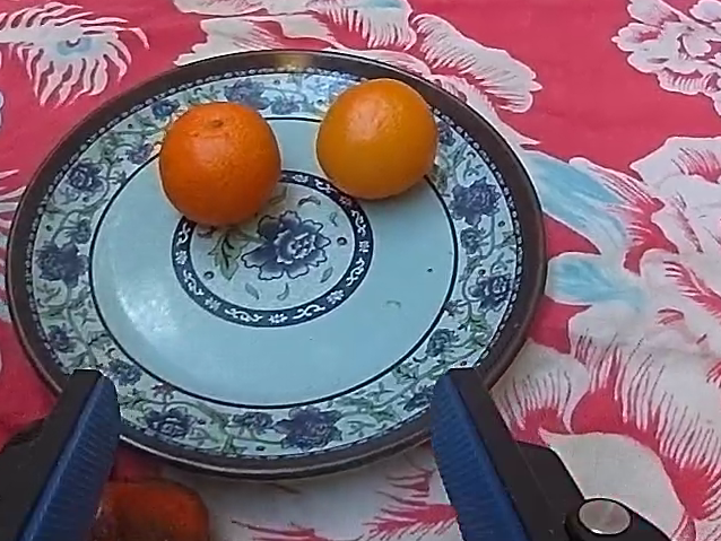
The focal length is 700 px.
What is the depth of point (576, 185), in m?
0.21
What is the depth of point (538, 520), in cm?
7.7
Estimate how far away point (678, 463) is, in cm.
14.5
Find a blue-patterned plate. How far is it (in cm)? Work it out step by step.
Pixel: (292, 340)
Opposite edges: (8, 264), (544, 264)
Size in the image = 544 - 8 = 536 px
True size: about 14.5 cm
Distance from the camera = focal length * true size / size in the image = 700 * 14.5 / 536 = 18.9 cm
